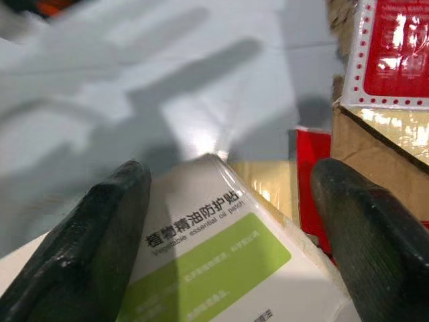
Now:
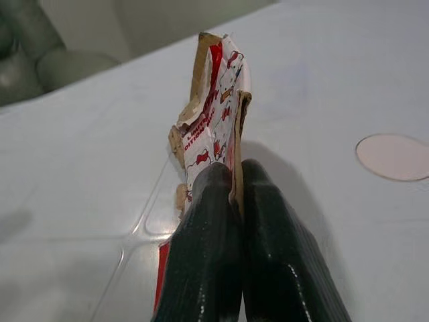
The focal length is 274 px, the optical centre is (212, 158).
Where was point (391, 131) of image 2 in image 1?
out of view
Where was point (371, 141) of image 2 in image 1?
out of view
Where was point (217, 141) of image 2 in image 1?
out of view
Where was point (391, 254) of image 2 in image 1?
out of view
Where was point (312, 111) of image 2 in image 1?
out of view
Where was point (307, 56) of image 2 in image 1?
out of view
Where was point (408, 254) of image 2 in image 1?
out of view
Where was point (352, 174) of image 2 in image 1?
out of view
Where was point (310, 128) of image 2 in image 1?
out of view
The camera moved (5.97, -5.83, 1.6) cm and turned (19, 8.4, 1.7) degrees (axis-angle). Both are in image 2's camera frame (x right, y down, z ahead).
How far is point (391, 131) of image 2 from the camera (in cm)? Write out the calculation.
Same point in image 1: out of view, so can't triangulate
Estimated depth: about 19.1 cm
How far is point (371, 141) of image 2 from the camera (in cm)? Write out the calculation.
Same point in image 1: out of view, so can't triangulate
Estimated depth: about 18.6 cm
